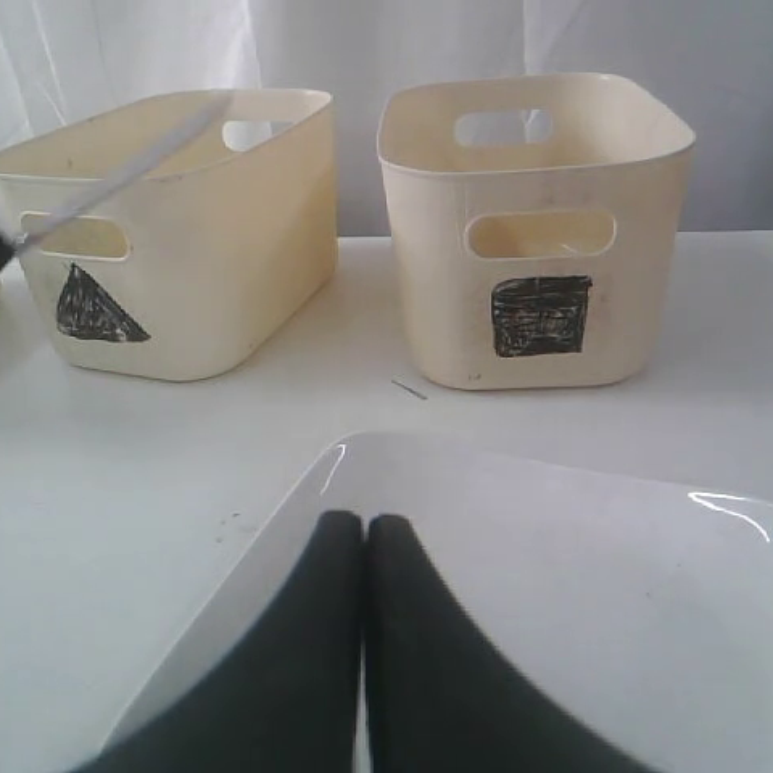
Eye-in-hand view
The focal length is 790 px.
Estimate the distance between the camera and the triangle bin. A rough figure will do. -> 19 inches
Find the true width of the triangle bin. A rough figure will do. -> 9 inches
